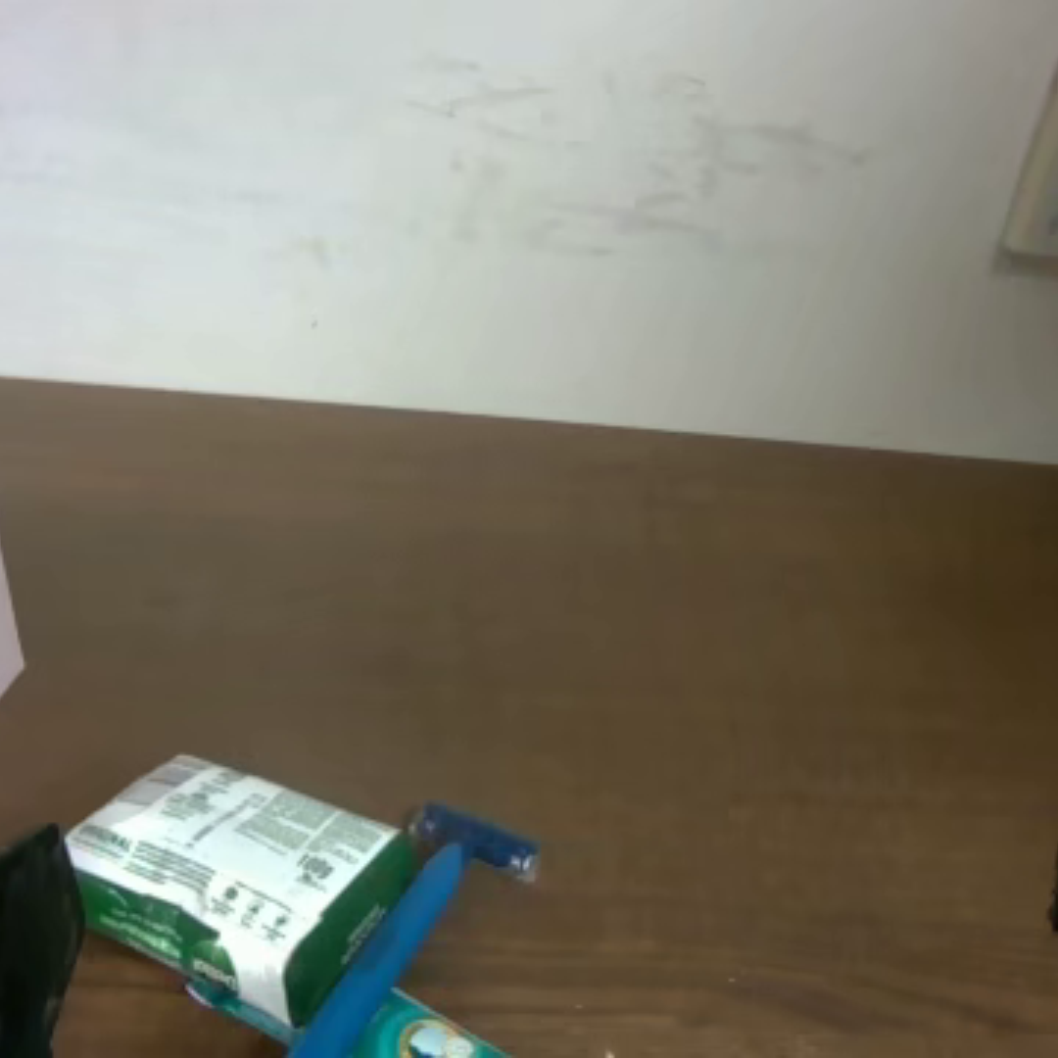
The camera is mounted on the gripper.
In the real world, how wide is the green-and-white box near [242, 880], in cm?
5 centimetres
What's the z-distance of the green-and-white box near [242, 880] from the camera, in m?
0.25 metres
